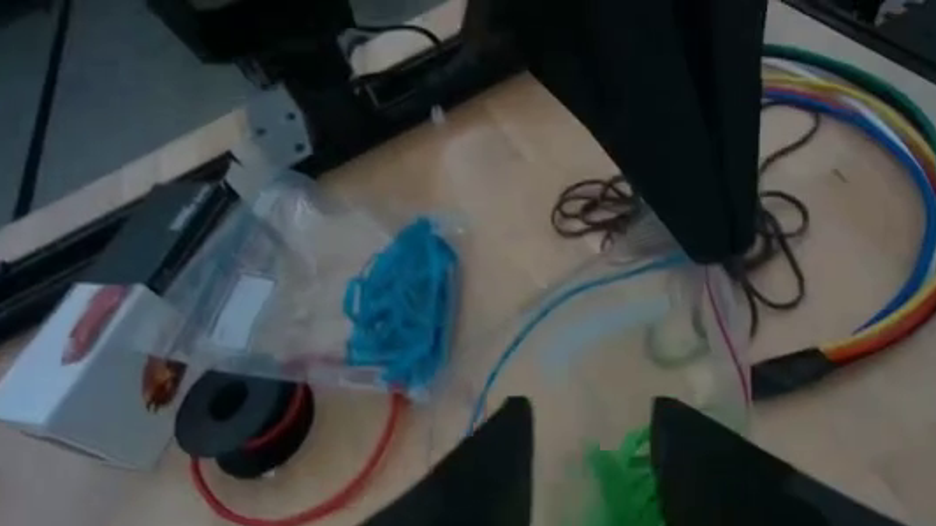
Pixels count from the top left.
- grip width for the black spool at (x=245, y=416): 7.2 centimetres
